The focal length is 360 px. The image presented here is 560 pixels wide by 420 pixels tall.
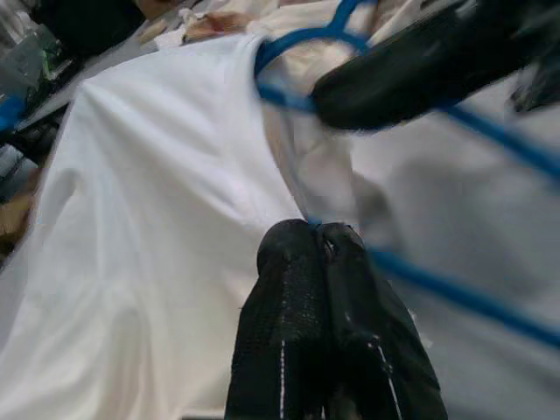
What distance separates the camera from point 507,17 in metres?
0.10

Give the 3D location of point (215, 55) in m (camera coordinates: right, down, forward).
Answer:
(-0.030, -0.074, 0.165)

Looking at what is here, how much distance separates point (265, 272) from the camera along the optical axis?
0.07 metres

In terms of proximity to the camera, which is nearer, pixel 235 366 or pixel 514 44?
pixel 235 366

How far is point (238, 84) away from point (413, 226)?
13.4 centimetres

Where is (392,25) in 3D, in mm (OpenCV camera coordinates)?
(106, -178, 330)

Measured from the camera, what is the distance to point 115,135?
19.2 cm

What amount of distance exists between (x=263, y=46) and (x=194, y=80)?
36 mm

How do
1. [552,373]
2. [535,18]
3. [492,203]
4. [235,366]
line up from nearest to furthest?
[235,366] < [535,18] < [552,373] < [492,203]

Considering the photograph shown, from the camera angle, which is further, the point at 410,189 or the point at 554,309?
the point at 410,189

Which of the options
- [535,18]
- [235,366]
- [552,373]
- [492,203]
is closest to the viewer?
[235,366]

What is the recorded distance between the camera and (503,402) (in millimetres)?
147

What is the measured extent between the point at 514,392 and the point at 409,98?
130 millimetres

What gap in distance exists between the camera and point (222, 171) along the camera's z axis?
0.453ft

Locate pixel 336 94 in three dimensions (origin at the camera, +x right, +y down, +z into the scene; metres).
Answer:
(0.021, -0.044, 0.131)

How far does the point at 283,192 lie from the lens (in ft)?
0.39

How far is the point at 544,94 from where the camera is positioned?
0.360ft

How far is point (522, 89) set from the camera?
11.5 cm

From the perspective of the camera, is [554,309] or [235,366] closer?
[235,366]

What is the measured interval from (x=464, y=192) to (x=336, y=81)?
0.417 feet

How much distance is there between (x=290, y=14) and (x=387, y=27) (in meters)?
0.11

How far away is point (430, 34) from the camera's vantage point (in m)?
0.11

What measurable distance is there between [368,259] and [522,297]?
0.14 m
